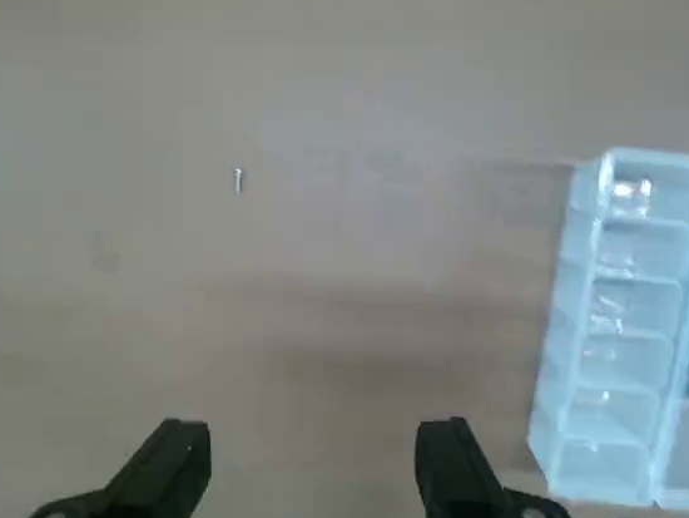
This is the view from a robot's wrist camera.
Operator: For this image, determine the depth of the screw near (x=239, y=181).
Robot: About 568 millimeters
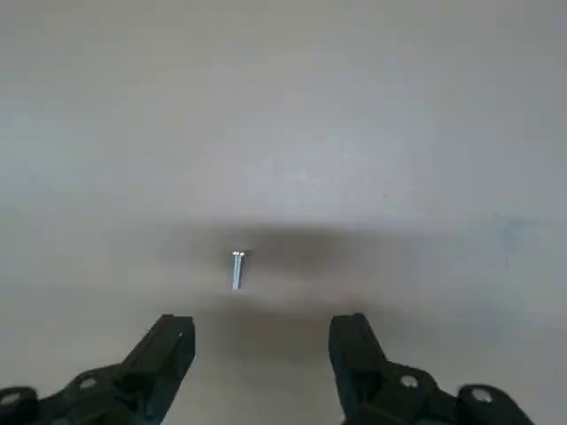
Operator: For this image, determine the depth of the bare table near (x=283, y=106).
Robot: About 235 millimeters
